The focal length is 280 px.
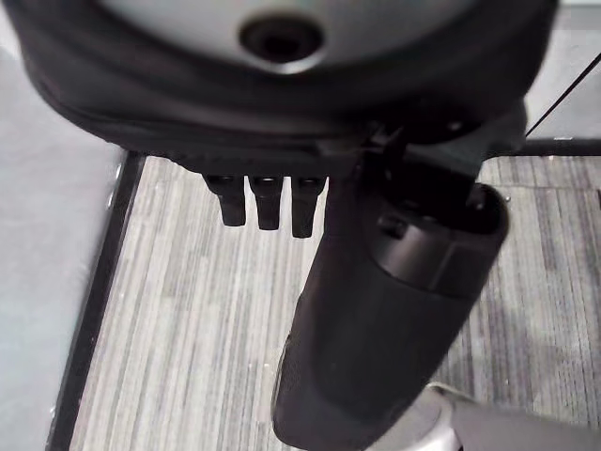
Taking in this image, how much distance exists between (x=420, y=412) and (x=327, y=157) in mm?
335

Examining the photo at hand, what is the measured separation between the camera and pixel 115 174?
0.718 m

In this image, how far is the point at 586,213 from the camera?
57.0 centimetres

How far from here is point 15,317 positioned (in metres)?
0.513

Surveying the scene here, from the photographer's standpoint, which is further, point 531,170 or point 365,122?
point 531,170

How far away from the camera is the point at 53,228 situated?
0.578 metres

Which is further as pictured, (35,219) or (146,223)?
(146,223)

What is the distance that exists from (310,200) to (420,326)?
80mm

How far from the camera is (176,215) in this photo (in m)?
0.721

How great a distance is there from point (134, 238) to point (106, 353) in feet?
0.904

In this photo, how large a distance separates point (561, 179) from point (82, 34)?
0.812 m

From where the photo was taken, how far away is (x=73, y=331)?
24.92 inches

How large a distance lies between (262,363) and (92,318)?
41.9 cm

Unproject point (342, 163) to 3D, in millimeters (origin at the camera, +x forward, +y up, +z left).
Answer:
(65, 16, -9)

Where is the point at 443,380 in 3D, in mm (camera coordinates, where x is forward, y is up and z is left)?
(527, -270, -266)

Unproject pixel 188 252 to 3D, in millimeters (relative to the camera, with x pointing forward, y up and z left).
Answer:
(687, -41, 274)

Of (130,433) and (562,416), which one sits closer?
(562,416)

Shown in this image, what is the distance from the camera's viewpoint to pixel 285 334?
59.7 cm

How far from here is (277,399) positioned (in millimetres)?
158

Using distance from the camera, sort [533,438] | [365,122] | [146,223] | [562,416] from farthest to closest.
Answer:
[146,223], [562,416], [533,438], [365,122]

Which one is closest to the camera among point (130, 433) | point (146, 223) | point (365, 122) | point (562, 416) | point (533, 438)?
point (365, 122)

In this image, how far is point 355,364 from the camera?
0.087 metres

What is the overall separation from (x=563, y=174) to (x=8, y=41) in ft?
3.517
